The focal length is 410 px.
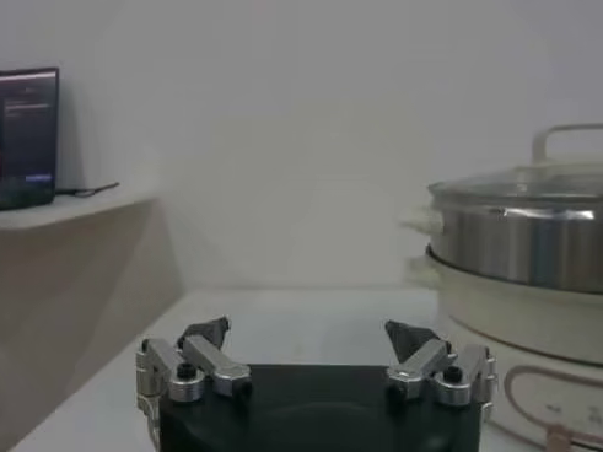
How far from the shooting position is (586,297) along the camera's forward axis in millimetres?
304

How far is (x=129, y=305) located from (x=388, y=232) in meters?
0.58

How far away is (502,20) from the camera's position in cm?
71.5

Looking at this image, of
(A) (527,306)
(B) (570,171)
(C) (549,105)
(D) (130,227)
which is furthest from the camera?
(D) (130,227)

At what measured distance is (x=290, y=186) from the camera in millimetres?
798

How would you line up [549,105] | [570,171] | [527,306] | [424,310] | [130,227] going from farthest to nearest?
1. [130,227]
2. [549,105]
3. [424,310]
4. [570,171]
5. [527,306]

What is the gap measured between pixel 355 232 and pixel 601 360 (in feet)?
1.66

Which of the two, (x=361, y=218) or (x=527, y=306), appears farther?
(x=361, y=218)

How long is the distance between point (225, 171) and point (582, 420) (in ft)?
2.20

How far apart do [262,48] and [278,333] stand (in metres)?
0.53

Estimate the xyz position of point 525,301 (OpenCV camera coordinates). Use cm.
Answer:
(18.5, 6.3, 33.6)

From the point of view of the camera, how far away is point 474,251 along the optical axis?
0.37m

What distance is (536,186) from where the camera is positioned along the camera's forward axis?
1.111ft

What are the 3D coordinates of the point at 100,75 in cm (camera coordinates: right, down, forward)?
(-41.3, -30.7, 81.4)

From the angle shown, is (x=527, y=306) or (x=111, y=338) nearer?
(x=527, y=306)

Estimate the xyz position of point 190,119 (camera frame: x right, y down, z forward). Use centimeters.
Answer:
(-22.1, -21.2, 80.4)

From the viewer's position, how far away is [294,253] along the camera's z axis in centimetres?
81.6

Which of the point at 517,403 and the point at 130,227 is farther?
the point at 130,227

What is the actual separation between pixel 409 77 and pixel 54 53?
719 millimetres

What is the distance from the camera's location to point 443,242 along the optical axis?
410mm

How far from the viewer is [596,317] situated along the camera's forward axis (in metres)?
0.31

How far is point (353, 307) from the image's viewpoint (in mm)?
694

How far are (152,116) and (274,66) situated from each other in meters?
0.27
